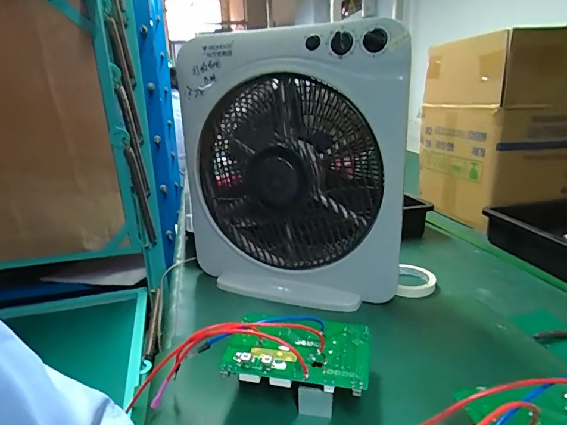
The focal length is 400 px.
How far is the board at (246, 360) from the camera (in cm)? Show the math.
Edge pixels: (170, 352), (368, 383)
Physical size ~ 23.4 cm
Size in pixels = sqrt((368 - 170)**2 + (383 - 352)**2) = 200 px
Distance from the camera = focal length * physical size / size in pixels = 400 * 23.4 / 200 = 46.8 cm
